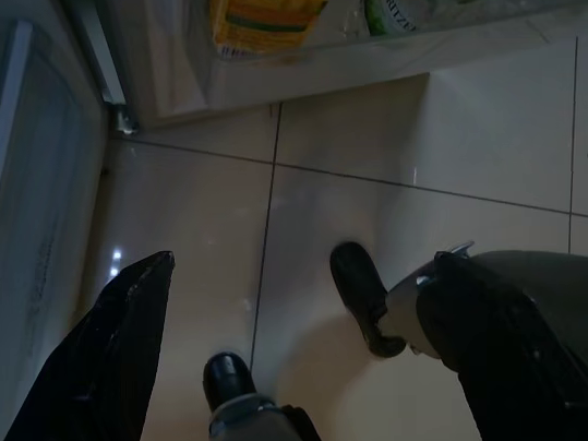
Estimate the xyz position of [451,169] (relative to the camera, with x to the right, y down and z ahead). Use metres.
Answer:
(0.273, -0.088, 0.775)

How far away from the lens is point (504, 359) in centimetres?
8.0

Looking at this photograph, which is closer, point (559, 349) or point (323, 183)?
point (559, 349)

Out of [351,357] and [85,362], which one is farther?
[351,357]

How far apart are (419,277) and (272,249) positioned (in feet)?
0.957

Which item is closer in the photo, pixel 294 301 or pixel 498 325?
pixel 498 325

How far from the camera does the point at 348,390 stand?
685 millimetres

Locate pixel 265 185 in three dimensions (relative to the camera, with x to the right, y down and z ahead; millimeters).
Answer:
(-45, -55, 680)

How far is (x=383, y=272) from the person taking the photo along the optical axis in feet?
2.355

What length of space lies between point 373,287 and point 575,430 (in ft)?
2.022

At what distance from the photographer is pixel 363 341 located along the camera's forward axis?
0.699 m

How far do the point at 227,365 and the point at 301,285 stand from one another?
6.32 inches

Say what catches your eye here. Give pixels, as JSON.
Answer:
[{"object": "tiled floor", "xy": [474, 147]}]

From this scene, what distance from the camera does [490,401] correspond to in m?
0.084

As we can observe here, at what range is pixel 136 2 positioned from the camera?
11.17 inches

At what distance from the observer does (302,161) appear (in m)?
0.699

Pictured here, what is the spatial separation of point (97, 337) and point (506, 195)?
33.10 inches

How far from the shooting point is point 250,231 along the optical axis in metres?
0.664
